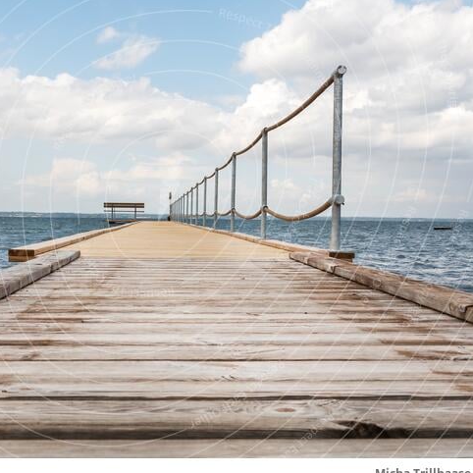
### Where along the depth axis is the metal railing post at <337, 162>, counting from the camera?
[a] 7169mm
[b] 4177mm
[b] 4177mm

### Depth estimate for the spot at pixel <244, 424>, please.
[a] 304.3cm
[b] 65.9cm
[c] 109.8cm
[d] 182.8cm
[d] 182.8cm

